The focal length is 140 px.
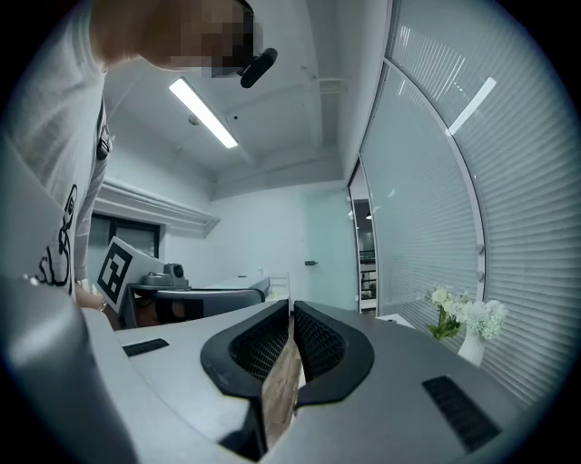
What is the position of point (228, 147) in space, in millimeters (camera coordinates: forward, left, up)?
(1747, 924, 1285)

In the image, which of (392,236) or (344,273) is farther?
(344,273)

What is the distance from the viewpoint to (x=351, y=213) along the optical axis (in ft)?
7.157

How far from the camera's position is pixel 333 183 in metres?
2.318

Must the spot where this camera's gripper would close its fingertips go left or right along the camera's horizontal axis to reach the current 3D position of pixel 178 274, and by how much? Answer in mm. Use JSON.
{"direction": "left", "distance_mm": 150}

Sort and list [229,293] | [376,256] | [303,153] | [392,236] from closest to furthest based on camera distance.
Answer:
[229,293] → [392,236] → [376,256] → [303,153]

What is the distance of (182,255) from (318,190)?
283.1cm

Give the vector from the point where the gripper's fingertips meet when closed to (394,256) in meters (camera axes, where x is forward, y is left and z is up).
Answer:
(0.810, -0.827, -0.129)

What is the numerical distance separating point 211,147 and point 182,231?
5.750 ft

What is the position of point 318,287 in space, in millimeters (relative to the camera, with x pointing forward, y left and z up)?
(2183, -470, -922)

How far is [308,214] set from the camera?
2349 mm

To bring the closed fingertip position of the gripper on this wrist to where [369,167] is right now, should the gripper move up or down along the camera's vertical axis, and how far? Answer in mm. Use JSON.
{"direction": "up", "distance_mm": 742}

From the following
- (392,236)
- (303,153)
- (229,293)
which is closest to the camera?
(229,293)

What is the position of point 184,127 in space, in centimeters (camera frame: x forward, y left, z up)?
(159.9, 176.5, 177.6)

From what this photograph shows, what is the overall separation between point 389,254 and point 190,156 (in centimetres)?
362.3

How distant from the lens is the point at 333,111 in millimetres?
1794

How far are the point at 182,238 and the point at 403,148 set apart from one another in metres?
3.306

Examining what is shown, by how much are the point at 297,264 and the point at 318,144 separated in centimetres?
232.5

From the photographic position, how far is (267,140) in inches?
93.02

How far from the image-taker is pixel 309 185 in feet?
7.952

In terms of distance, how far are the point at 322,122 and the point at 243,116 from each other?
1376 millimetres

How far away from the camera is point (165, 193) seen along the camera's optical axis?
1855mm

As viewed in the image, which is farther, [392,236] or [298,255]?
[298,255]

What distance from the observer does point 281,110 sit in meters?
1.764

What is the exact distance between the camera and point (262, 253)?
2460mm

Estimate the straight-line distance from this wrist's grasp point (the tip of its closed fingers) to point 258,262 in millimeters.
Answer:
2475

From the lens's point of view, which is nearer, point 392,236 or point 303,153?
point 392,236
